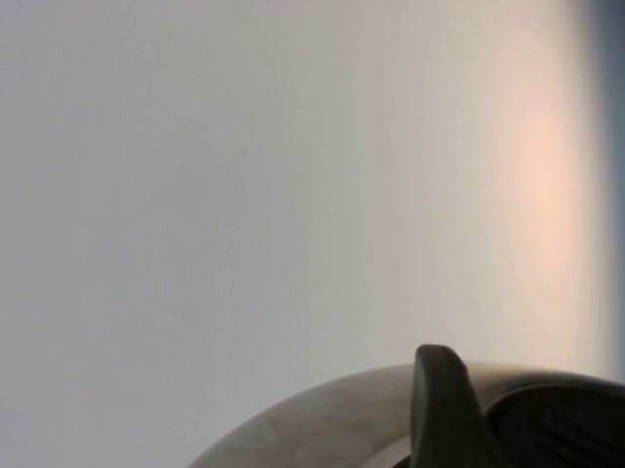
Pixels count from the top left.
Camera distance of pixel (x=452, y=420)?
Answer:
about 8.3 cm
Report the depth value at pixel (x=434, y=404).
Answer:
about 8.8 cm
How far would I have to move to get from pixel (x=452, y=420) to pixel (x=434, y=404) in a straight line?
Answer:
about 0.5 cm
